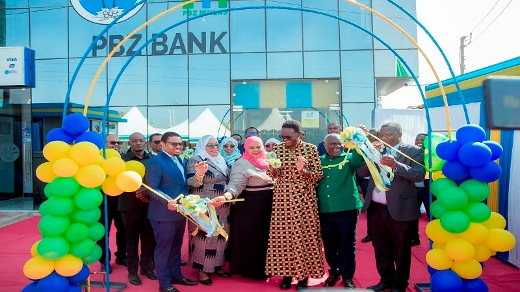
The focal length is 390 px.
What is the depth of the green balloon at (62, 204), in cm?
341.6
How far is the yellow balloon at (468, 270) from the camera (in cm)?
345.5
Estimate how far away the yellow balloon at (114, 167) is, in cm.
364.6
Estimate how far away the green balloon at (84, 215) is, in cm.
358.2
